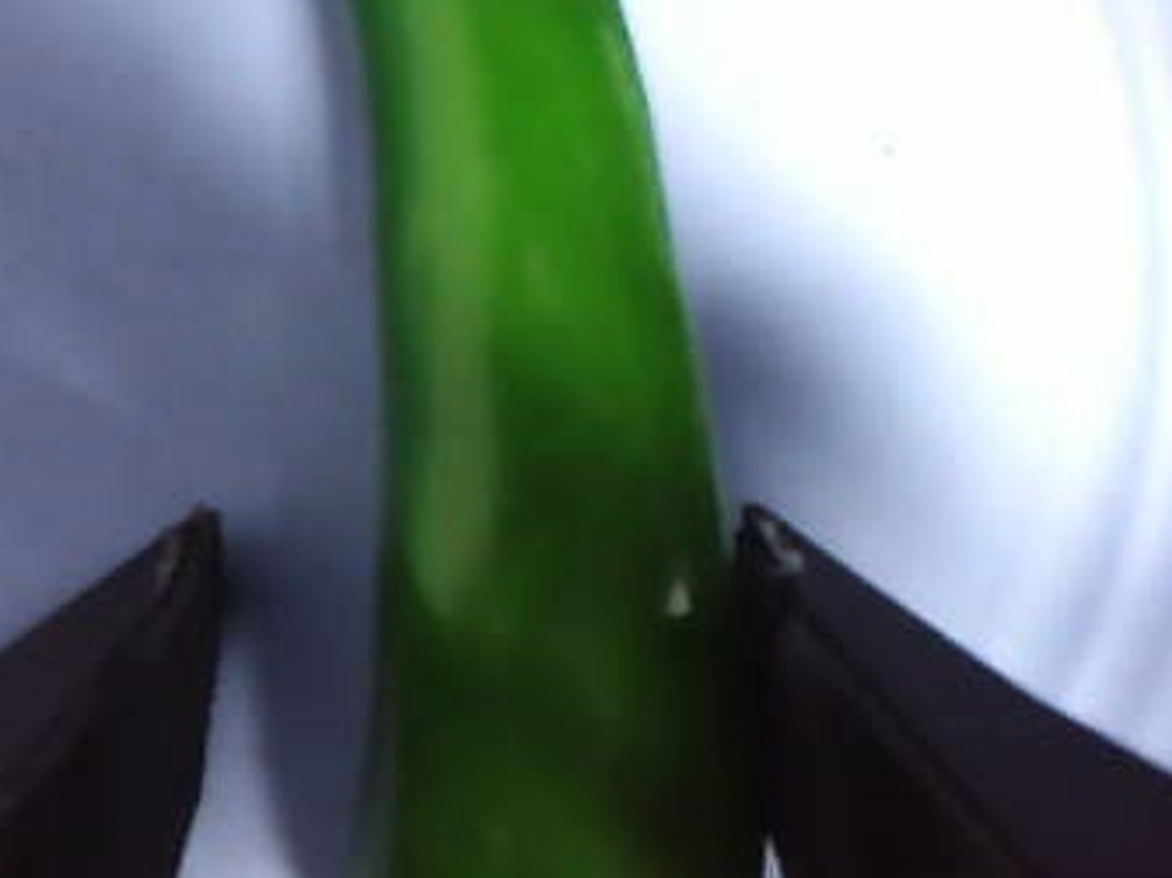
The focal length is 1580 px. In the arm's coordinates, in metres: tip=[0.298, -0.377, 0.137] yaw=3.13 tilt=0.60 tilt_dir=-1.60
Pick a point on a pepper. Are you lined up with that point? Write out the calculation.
Pepper: pixel (523, 386)
Spot straight below the gripper: (476, 564)
Error right in the picture ≈ 0.003 m
Error up in the picture ≈ 0.012 m
Picture right, in the arm's axes = (cos(yaw), sin(yaw)) = (cos(3.13), sin(3.13)) = (-1.000, 0.012)
Picture up, in the arm's axes = (-sin(yaw), cos(yaw)) = (-0.012, -1.000)
Move = error right · picture right + error up · picture up = 0.003 · (-1.000, 0.012) + 0.012 · (-0.012, -1.000) = (-0.003, -0.012) m
Target = tip + move = (0.298, -0.377) + (-0.003, -0.012) = (0.295, -0.389) m
Length of the move = √((-0.003)² + (-0.012)²) = 0.012 m
Lined up (within 0.02 m)? 0.012 < 0.02, so yes
